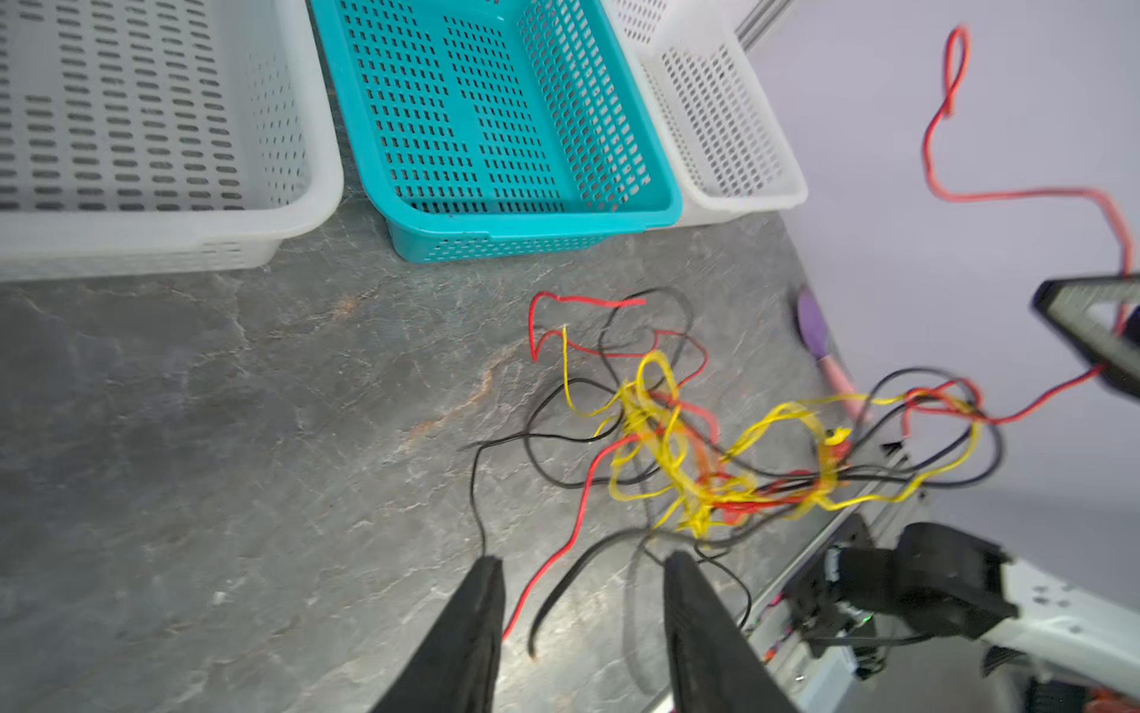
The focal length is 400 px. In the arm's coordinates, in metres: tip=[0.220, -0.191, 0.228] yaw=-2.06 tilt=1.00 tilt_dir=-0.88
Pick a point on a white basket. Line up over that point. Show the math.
White basket: pixel (172, 157)
Spot straight below the gripper: (405, 560)
Error right in the picture ≈ -0.179 m
Error up in the picture ≈ 0.224 m
Picture right, in the arm's axes = (cos(yaw), sin(yaw)) = (cos(-2.06), sin(-2.06)) = (-0.470, -0.883)
Picture up, in the arm's axes = (-sin(yaw), cos(yaw)) = (0.883, -0.470)
Move = error right · picture right + error up · picture up = -0.179 · (-0.470, -0.883) + 0.224 · (0.883, -0.470) = (0.282, 0.053) m
Goal = tip + move = (0.220, -0.191) + (0.282, 0.053) = (0.502, -0.138) m
Length of the move = √(0.282² + 0.053²) = 0.287 m
Lined up to begin with (within 0.02 m)? 0.287 ≥ 0.02, so no
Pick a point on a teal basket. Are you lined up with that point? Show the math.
Teal basket: pixel (508, 152)
Spot straight below the gripper: (405, 560)
Error right in the picture ≈ 0.042 m
Error up in the picture ≈ 0.352 m
Picture right, in the arm's axes = (cos(yaw), sin(yaw)) = (cos(-2.06), sin(-2.06)) = (-0.470, -0.883)
Picture up, in the arm's axes = (-sin(yaw), cos(yaw)) = (0.883, -0.470)
Move = error right · picture right + error up · picture up = 0.042 · (-0.470, -0.883) + 0.352 · (0.883, -0.470) = (0.291, -0.203) m
Goal = tip + move = (0.220, -0.191) + (0.291, -0.203) = (0.511, -0.394) m
Length of the move = √(0.291² + (-0.203)²) = 0.355 m
Lined up (within 0.02 m)? 0.355 ≥ 0.02, so no
